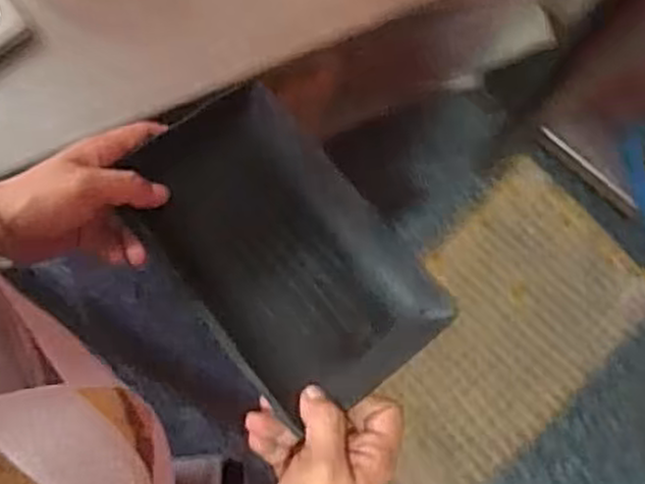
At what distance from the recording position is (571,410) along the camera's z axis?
142.3cm

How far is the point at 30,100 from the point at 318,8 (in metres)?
0.29

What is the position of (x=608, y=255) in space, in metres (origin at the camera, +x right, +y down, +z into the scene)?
(0.517, 0.024, 1.461)

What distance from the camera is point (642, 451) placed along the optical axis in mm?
1423

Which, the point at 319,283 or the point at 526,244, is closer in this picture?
the point at 319,283

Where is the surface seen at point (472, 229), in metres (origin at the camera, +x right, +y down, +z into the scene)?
(0.281, -0.025, 1.491)

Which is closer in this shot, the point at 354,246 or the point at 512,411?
the point at 354,246

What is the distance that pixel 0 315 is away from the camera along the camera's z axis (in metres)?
0.34

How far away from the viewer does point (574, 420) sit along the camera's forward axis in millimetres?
1469

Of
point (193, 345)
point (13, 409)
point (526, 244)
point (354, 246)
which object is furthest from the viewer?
point (526, 244)

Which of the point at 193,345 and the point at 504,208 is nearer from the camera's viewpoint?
the point at 193,345

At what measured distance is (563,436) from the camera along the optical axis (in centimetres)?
145.1

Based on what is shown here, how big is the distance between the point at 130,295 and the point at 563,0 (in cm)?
83.4

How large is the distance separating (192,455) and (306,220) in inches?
37.40

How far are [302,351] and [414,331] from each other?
7.0 cm

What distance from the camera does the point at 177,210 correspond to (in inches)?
19.44

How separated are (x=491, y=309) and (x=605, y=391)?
0.25 metres

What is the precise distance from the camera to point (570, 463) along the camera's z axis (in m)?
1.43

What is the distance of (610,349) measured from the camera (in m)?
1.44

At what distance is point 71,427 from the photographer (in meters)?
0.32

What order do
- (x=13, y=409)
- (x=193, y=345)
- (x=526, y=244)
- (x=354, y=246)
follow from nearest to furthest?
(x=13, y=409) → (x=354, y=246) → (x=193, y=345) → (x=526, y=244)

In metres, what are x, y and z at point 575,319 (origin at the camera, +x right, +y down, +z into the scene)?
(0.457, 0.140, 1.454)

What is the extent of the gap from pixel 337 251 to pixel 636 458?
114.3cm
